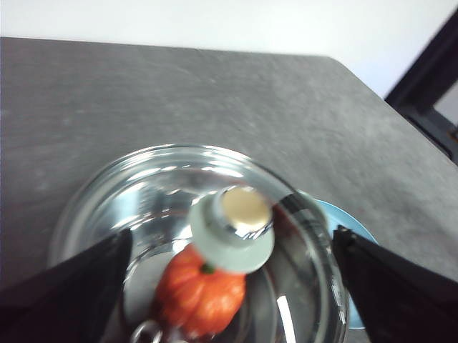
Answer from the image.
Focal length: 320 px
From the gripper's perspective, how far above or below its aim is the pumpkin @ (x=200, y=296)?
Options: up 120 mm | down 120 mm
down 120 mm

What's the camera depth reading for the pumpkin @ (x=200, y=296)?
Options: 1674 mm | 270 mm | 911 mm | 496 mm
270 mm

Left of the end effector or right of it, where's the pumpkin @ (x=200, y=296)?
Options: left | right
left

